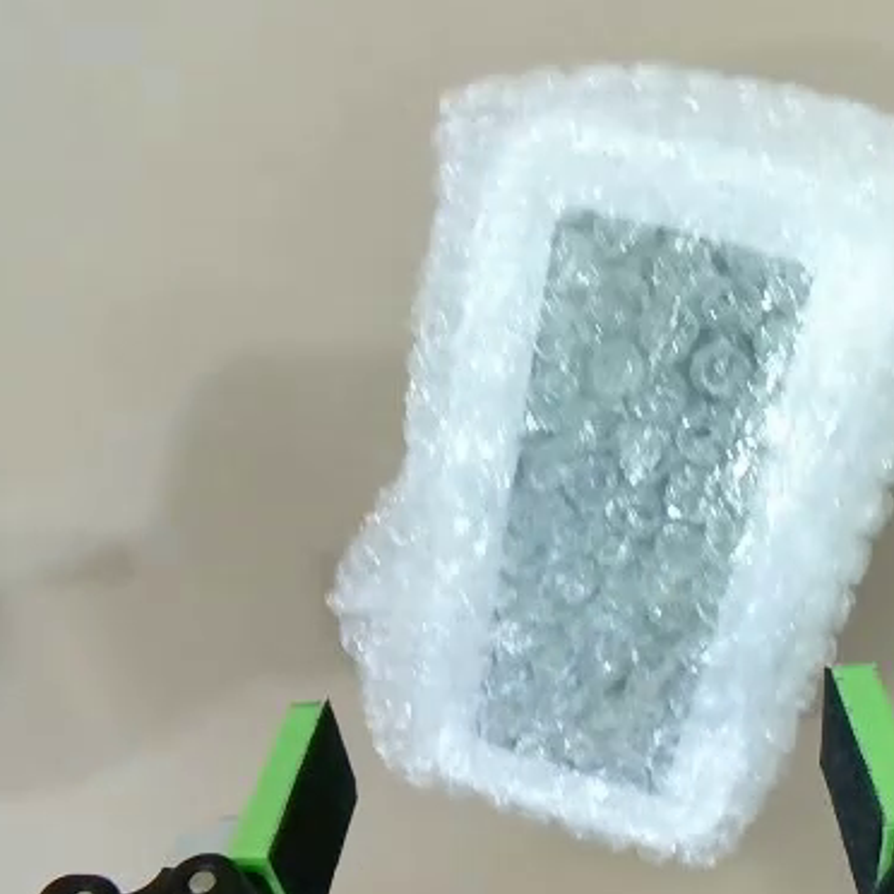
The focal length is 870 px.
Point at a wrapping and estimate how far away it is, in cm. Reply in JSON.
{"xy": [690, 270], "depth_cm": 13.0}
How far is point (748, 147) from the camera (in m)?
0.124
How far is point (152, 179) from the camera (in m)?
0.212
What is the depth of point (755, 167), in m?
0.123
